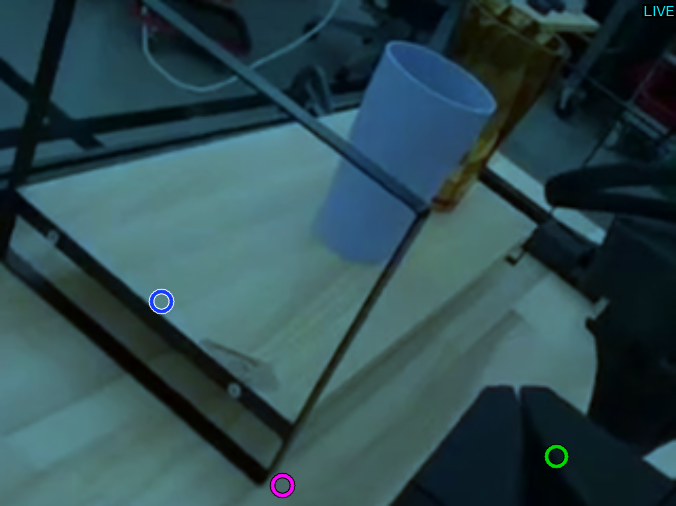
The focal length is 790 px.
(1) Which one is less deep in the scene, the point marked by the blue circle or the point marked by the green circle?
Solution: point marked by the green circle
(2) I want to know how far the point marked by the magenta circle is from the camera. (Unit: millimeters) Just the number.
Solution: 410
